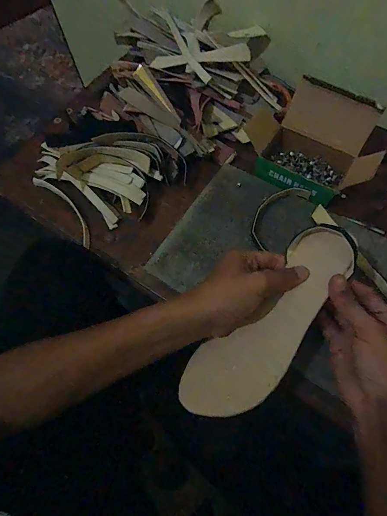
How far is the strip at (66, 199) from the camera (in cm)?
49.3
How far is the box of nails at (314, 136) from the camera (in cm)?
45.7
